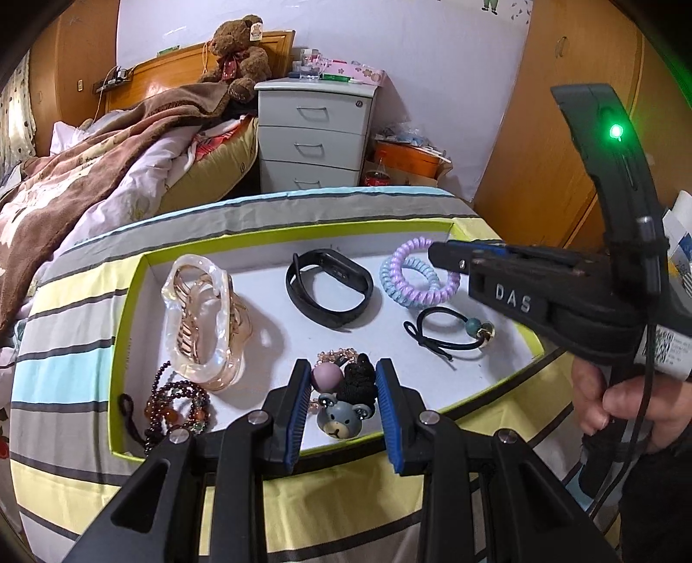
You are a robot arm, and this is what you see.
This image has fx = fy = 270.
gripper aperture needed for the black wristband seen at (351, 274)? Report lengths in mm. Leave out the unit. 62
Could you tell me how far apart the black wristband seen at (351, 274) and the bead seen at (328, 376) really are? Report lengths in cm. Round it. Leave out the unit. 10
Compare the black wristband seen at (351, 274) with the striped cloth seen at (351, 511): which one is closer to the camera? striped cloth
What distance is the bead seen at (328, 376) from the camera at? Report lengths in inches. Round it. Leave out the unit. 4
